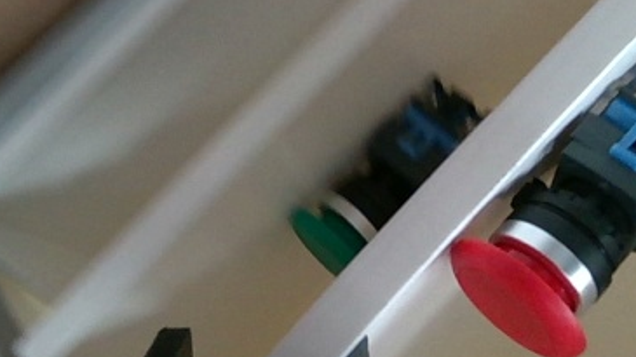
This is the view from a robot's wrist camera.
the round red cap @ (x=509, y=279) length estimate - 3cm
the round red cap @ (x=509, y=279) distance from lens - 15cm
